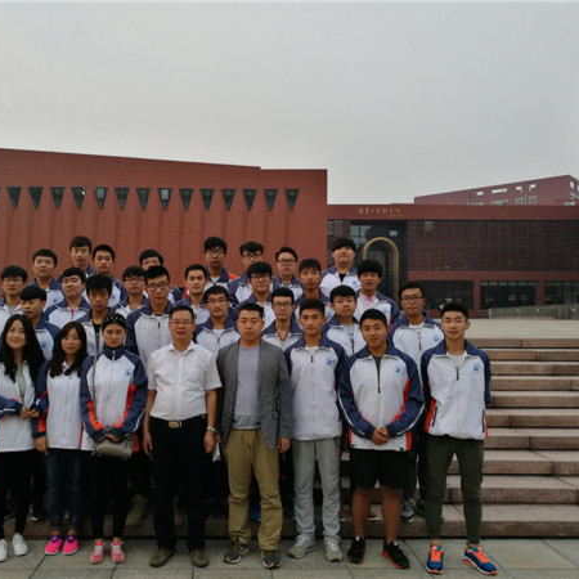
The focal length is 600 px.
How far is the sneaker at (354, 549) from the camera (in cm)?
410.0
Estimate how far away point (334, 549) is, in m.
4.145
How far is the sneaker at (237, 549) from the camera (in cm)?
417.5
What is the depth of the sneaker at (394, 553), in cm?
416.2
